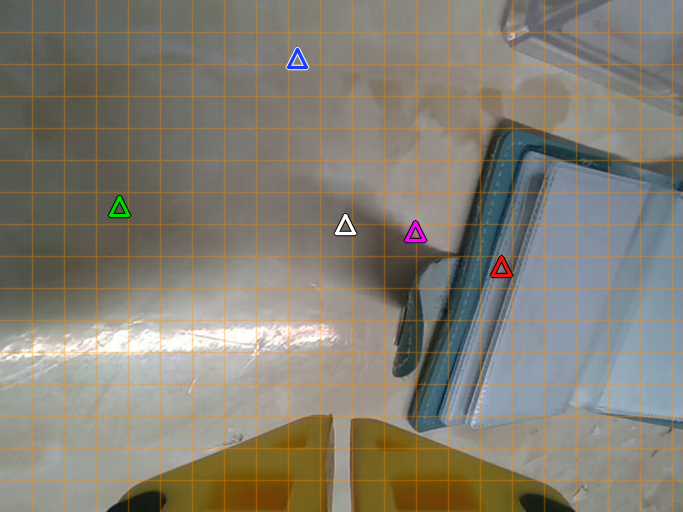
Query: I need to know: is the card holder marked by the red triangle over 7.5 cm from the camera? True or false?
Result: True.
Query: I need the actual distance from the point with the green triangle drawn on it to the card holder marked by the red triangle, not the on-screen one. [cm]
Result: 11.2 cm.
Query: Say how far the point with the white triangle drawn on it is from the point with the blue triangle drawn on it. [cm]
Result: 4.3 cm.
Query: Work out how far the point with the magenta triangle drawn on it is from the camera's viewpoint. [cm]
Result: 14.8 cm.
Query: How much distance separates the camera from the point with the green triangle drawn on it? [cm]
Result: 10.5 cm.
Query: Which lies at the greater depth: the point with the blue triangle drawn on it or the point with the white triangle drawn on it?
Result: The point with the white triangle drawn on it.
